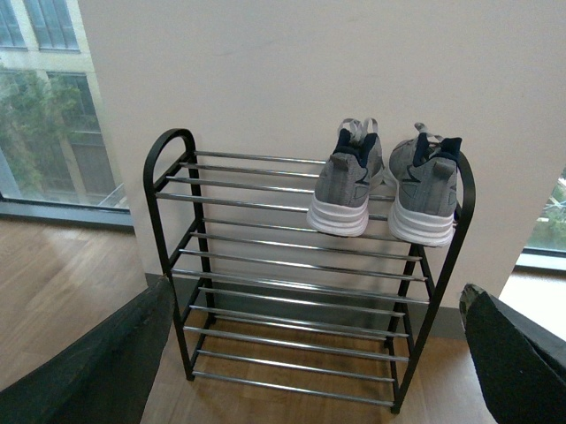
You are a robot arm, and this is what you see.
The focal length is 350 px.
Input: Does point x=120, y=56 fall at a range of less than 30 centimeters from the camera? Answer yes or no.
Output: No.
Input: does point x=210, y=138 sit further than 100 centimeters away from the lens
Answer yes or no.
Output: No.
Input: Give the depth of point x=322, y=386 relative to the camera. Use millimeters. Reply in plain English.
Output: Relative to the camera, point x=322, y=386 sits at a depth of 754 millimeters.
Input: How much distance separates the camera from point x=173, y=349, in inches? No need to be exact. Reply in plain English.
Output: Looking through the camera, point x=173, y=349 is about 33 inches away.
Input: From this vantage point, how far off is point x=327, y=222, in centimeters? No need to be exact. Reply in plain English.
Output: Looking through the camera, point x=327, y=222 is about 46 centimeters away.
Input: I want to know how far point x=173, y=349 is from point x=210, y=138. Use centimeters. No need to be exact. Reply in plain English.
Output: The segment joining point x=173, y=349 and point x=210, y=138 has a length of 50 centimeters.
